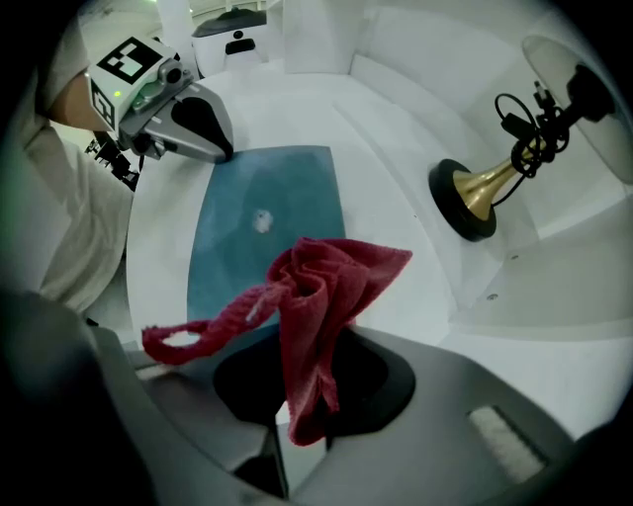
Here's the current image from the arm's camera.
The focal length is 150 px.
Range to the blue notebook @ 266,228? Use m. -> ~0.140 m
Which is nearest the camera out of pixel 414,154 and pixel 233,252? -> pixel 233,252
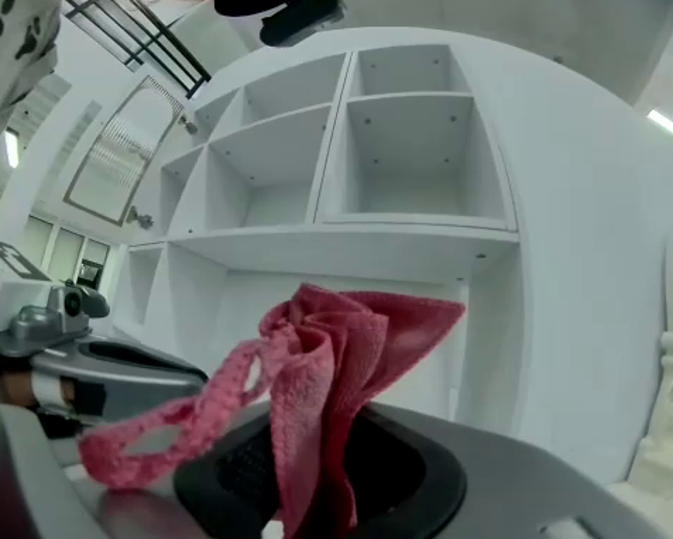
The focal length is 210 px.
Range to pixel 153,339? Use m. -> ~0.381 m
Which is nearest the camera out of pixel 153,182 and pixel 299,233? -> pixel 299,233
